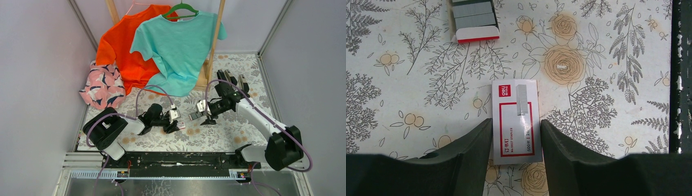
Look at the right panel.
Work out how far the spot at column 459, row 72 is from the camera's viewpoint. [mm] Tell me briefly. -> Maybe 159 mm.
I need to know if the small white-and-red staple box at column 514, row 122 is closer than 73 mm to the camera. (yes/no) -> no
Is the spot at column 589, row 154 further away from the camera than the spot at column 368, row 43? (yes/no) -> no
